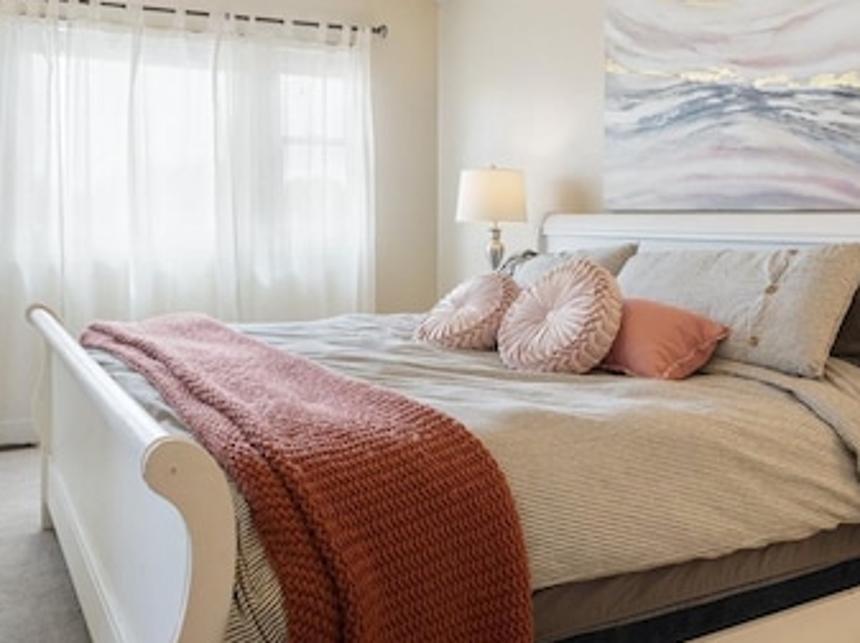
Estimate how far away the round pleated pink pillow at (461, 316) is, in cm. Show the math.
Edges: (416, 334), (519, 288)
Physical size ≈ 37.2 cm
Size in pixels = sqrt((519 - 416)^2 + (334 - 288)^2) = 113 px
Focal length ≈ 780 px
Distance from the camera = focal length * physical size / size in pixels = 780 * 37.2 / 113 = 256.8 cm
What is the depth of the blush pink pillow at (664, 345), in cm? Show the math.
Edges: (621, 307), (727, 336)
Physical size ≈ 29.7 cm
Size in pixels = sqrt((727 - 621)^2 + (336 - 307)^2) = 110 px
Distance from the camera = focal length * physical size / size in pixels = 780 * 29.7 / 110 = 210.6 cm
